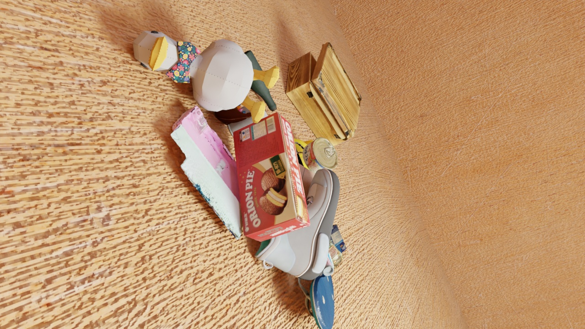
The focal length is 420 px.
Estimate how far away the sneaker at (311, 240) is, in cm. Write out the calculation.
Opposite edges: (337, 177), (265, 268)
Real span across the line of sight ~ 24.8 cm
Span in pixels = sqrt((337 - 265)**2 + (268 - 177)**2) = 116 px
Depth = focal length * real span / span in pixels = 420 * 24.8 / 116 = 89.8 cm
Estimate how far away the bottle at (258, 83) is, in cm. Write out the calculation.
Opposite edges: (247, 50), (271, 111)
Real span across the line of sight ~ 17.6 cm
Span in pixels = sqrt((271 - 247)**2 + (111 - 50)**2) = 66 px
Depth = focal length * real span / span in pixels = 420 * 17.6 / 66 = 112.0 cm
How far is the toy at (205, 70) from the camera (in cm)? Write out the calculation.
Opposite edges: (133, 42), (278, 79)
Real span across the line of sight ~ 29.0 cm
Span in pixels = sqrt((278 - 133)**2 + (79 - 42)**2) = 150 px
Depth = focal length * real span / span in pixels = 420 * 29.0 / 150 = 81.2 cm
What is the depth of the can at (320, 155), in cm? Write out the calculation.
Opposite edges: (319, 137), (329, 169)
Real span across the line of sight ~ 8.2 cm
Span in pixels = sqrt((329 - 319)**2 + (169 - 137)**2) = 34 px
Depth = focal length * real span / span in pixels = 420 * 8.2 / 34 = 101.3 cm
